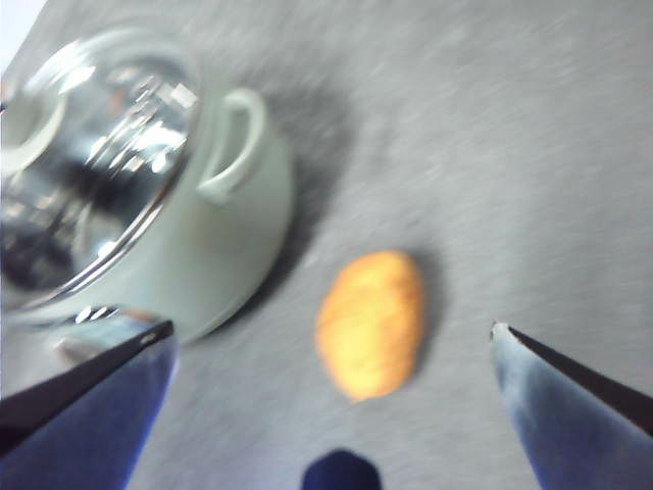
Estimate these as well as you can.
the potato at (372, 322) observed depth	0.27 m
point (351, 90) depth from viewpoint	0.43 m
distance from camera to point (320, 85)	0.45 m
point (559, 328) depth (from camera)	0.28 m
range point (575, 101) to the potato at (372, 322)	0.22 m
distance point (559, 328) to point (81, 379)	0.27 m
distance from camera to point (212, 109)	0.29 m
